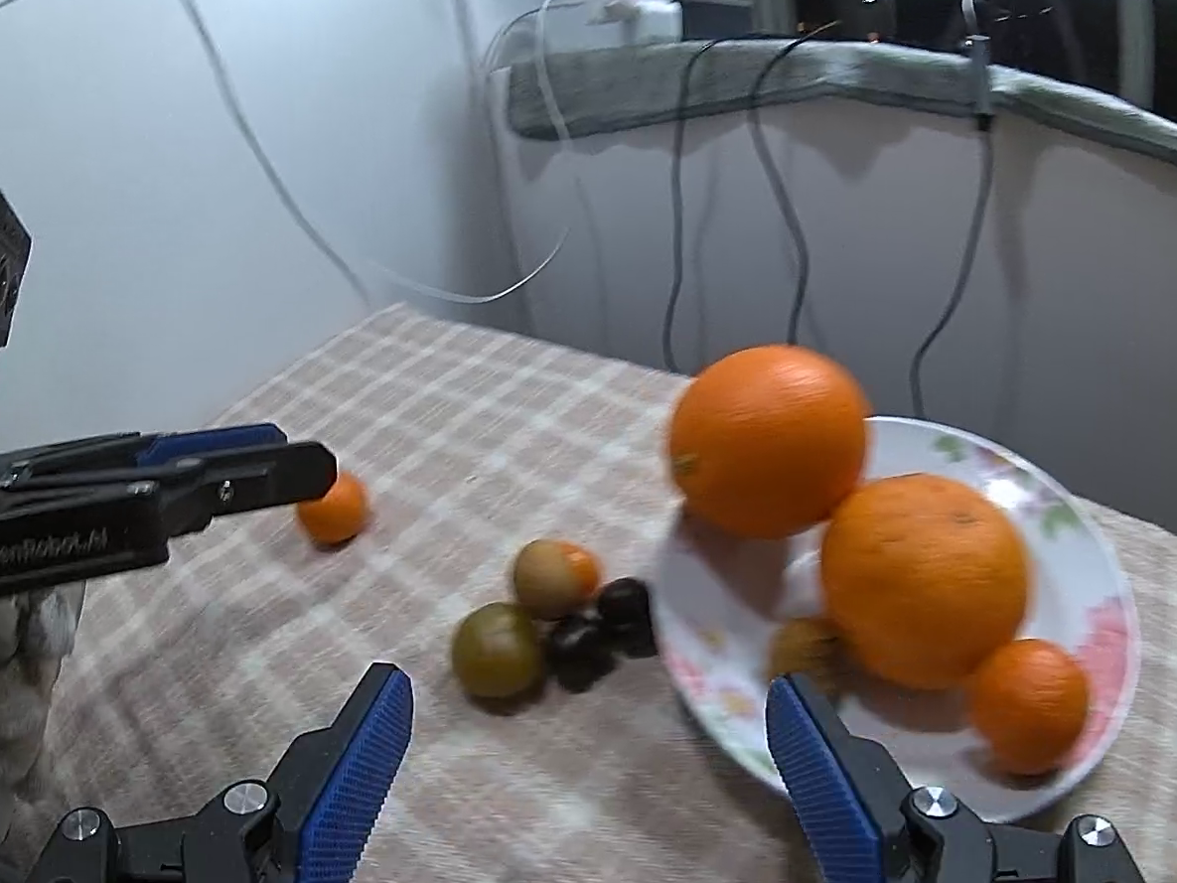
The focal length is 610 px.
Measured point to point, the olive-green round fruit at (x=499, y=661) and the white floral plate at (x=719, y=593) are 0.078 m apart.
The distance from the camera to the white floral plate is 0.206 m.
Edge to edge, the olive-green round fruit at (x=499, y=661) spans 0.031 m.
